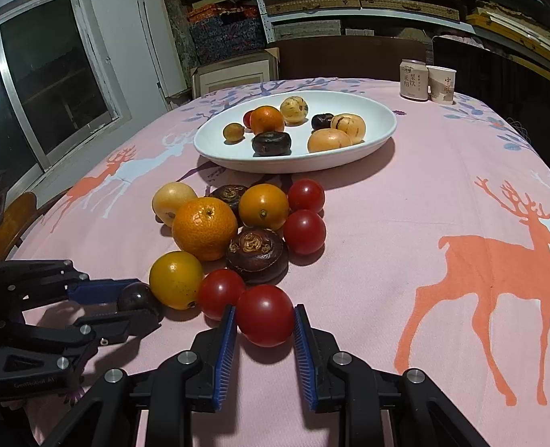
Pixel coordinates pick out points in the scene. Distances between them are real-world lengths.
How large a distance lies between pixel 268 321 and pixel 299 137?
0.823 ft

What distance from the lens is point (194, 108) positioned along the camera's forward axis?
0.576 metres

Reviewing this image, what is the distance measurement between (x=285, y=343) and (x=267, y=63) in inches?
59.12

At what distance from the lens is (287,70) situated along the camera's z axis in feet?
4.122

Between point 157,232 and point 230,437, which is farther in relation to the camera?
point 157,232

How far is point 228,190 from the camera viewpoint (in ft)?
0.686

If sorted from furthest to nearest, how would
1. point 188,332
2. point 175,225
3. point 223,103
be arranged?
point 223,103 → point 175,225 → point 188,332

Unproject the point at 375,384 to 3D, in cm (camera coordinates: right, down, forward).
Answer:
(3.2, 4.9, 6.0)

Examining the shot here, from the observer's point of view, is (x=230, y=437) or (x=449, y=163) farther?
(x=449, y=163)

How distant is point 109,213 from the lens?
10.50 inches

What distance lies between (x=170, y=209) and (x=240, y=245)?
8.0cm

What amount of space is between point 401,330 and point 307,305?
0.058 m

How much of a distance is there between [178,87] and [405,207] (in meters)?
1.772

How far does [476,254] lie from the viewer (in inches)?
5.41

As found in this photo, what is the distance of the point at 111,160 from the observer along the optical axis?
40.5cm

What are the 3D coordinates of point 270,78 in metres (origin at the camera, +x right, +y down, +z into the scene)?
(-0.020, -0.858, 1.275)

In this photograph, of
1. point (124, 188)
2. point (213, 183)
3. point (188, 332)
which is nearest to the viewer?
point (188, 332)

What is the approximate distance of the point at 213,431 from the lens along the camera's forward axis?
0.288ft

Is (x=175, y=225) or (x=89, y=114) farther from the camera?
(x=89, y=114)

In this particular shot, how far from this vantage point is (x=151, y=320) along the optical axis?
0.440ft

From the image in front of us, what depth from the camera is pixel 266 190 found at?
172mm

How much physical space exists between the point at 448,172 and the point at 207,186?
10.46 inches

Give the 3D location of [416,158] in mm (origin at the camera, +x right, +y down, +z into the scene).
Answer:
(161, -77, 243)
